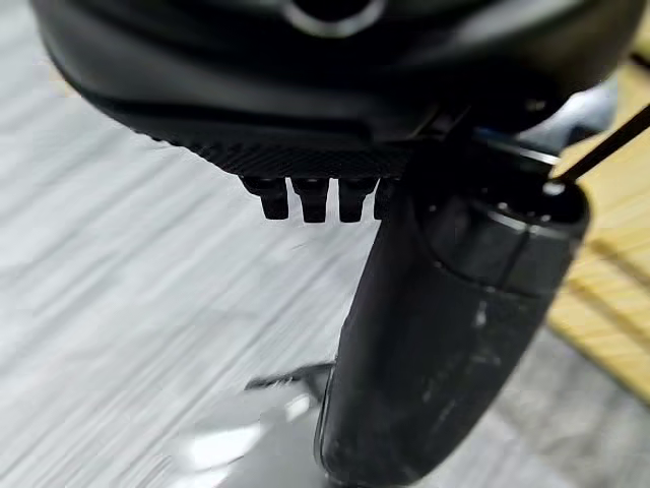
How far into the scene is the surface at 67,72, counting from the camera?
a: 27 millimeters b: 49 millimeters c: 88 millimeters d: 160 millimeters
b
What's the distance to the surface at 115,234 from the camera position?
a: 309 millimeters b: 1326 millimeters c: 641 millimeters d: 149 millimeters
c
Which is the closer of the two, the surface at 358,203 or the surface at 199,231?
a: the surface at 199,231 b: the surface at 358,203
b
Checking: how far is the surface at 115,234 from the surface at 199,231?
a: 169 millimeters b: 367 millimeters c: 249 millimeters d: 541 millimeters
a
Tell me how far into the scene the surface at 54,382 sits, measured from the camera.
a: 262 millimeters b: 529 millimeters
b
